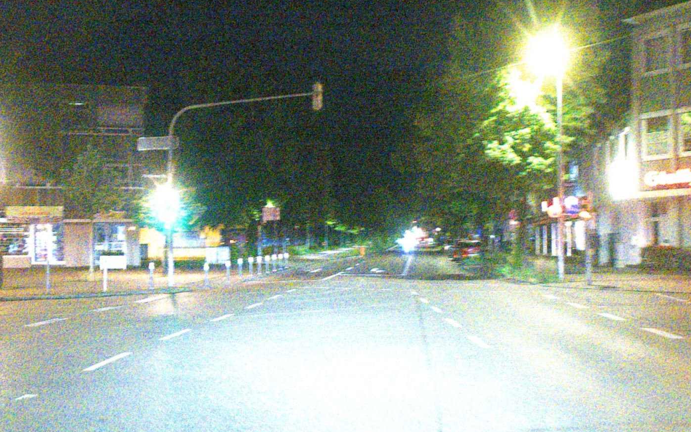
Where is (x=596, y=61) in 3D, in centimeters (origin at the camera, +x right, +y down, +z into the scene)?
(1024, -602, 3298)

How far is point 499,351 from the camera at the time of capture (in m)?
11.5

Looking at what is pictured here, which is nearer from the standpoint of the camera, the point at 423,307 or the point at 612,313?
the point at 612,313

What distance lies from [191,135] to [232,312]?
36533mm

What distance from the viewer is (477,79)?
33.1 metres

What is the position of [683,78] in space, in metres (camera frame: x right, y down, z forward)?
(13.36, -5.17, 32.04)

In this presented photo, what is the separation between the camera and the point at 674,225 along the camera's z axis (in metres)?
34.7

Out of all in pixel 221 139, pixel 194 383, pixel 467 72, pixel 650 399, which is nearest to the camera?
pixel 650 399

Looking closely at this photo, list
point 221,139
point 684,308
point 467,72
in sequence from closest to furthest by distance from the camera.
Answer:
point 684,308
point 467,72
point 221,139

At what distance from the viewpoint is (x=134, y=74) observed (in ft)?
172

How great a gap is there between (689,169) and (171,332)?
24.6 m

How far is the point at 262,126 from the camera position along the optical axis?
55072mm

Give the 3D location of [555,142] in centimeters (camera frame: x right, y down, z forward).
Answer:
(845, -283, 3247)

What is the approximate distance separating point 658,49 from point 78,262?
32.9 m

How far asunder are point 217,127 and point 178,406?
4570 cm

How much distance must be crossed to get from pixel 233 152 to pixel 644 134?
26.8 metres

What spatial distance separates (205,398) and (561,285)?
2238 centimetres

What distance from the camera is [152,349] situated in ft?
36.7

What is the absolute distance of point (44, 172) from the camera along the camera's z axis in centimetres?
3777

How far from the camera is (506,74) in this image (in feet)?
102

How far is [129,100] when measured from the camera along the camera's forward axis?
46.9 metres

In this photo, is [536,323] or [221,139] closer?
[536,323]
